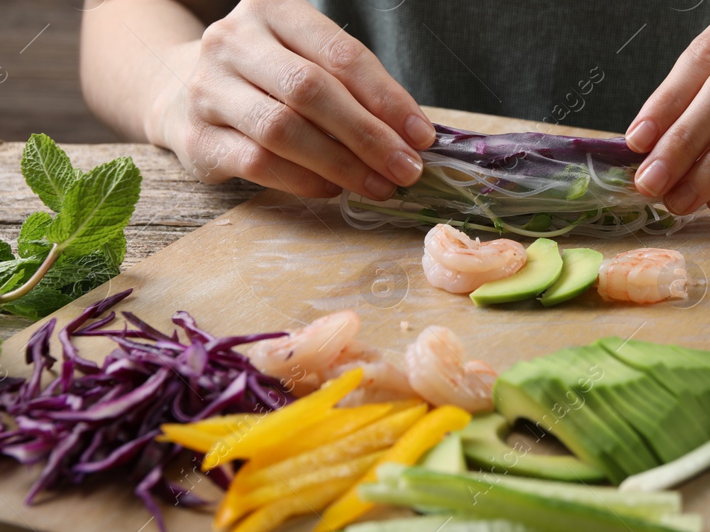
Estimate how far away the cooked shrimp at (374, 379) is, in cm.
83.8
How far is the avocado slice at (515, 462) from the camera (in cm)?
80.8
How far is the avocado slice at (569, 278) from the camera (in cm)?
93.5
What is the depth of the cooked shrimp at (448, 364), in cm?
83.4
